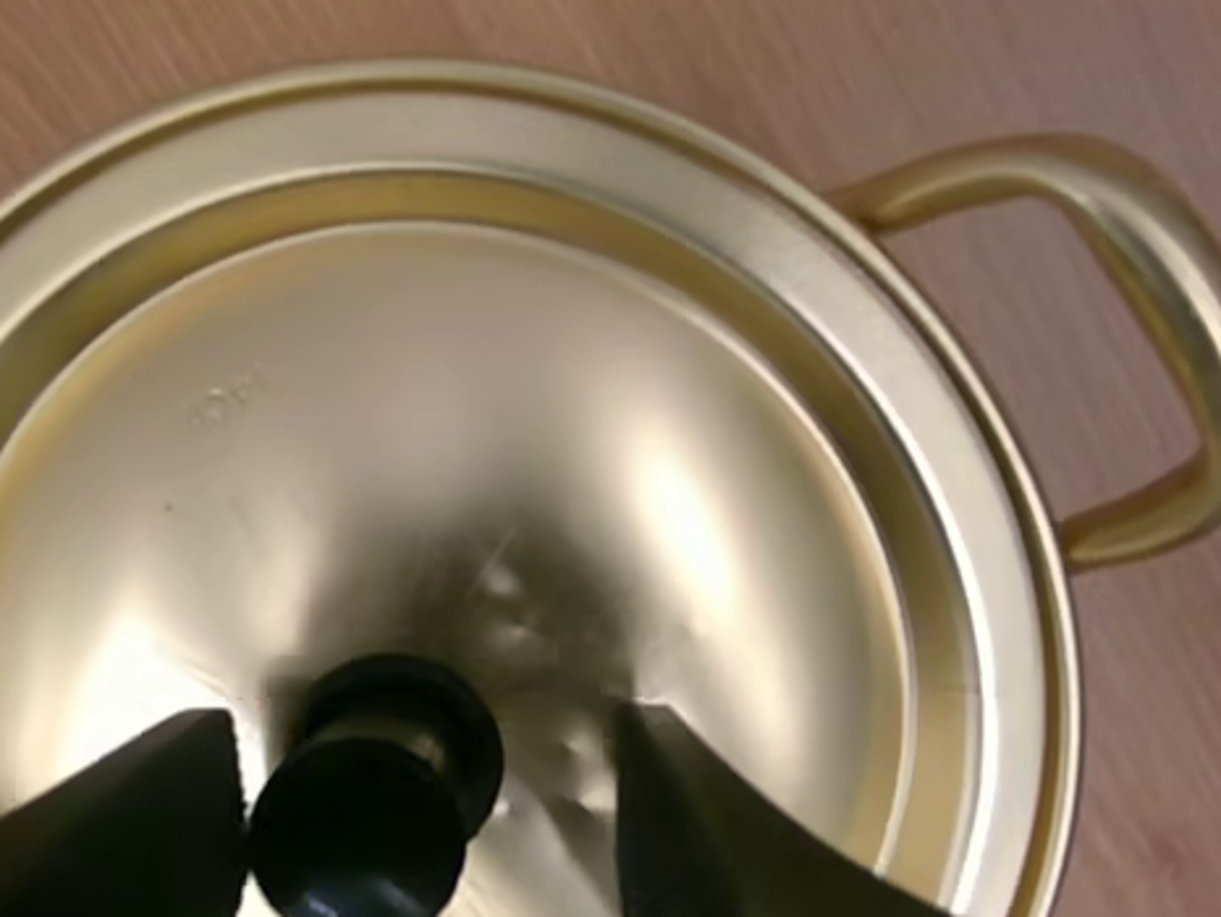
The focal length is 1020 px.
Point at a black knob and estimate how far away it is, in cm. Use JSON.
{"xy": [370, 813], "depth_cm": 9.8}
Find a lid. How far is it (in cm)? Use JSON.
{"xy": [462, 368], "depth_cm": 12.9}
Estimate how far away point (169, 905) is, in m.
0.099
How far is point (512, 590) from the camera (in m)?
0.130
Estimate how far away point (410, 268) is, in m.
0.128
